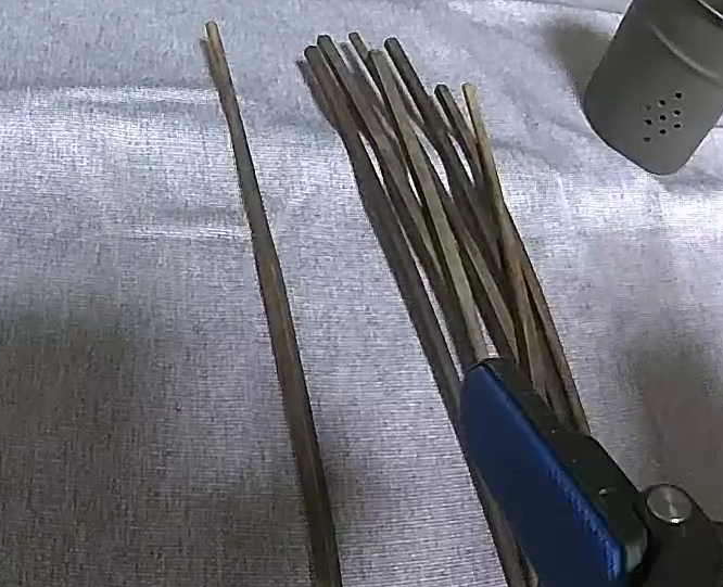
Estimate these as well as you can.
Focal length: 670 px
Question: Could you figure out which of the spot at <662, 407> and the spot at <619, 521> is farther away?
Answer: The spot at <662, 407> is the farther one.

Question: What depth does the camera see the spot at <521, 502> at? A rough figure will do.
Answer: The spot at <521, 502> sits about 4in away.

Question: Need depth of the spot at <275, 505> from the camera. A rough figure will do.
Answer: Close to 8in.

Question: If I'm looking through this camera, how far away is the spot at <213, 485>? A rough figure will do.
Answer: 8in, roughly.

